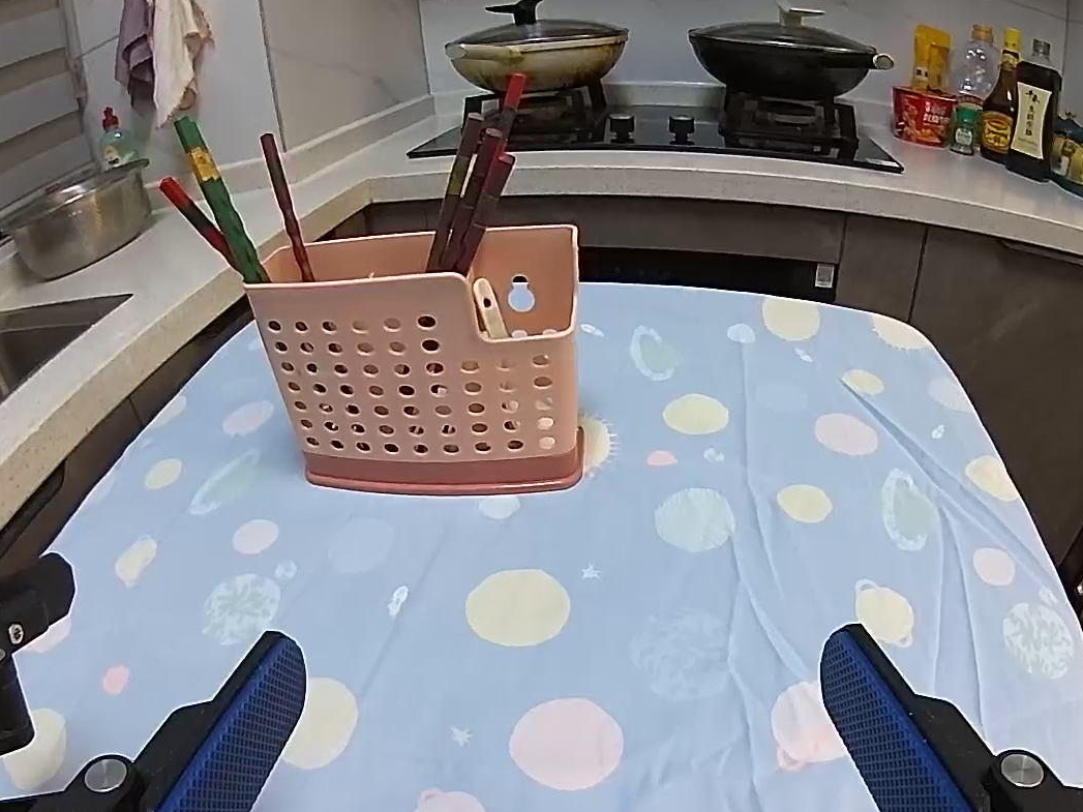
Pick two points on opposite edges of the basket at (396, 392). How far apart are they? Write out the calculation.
True size ≈ 15.8 cm
Edge pixels: (410, 234), (424, 492)
Apparent size = √((424 − 410)² + (492 − 234)²) = 258 px
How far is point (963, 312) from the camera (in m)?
0.783
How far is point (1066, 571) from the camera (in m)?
1.061
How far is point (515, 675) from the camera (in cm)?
29.0
